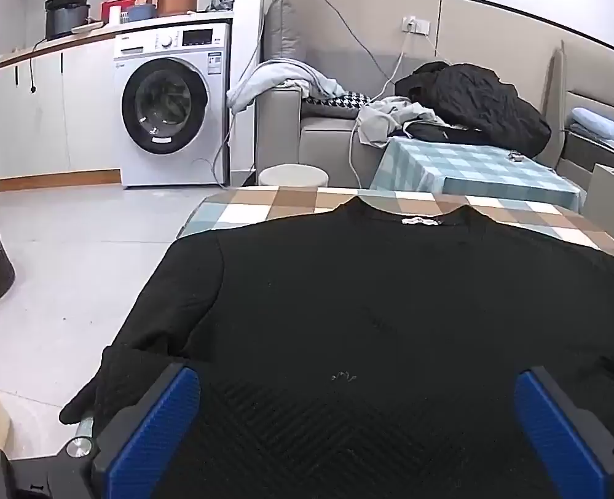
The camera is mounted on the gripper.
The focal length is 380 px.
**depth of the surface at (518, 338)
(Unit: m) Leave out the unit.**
0.362

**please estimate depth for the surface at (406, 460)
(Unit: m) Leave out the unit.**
0.233

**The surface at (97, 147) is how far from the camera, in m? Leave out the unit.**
2.057

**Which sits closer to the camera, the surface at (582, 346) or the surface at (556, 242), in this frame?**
surface at (582, 346)

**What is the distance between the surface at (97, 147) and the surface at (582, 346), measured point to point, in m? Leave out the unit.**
2.484

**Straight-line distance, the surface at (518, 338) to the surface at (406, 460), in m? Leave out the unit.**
0.214

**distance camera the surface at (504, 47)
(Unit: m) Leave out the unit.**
2.141

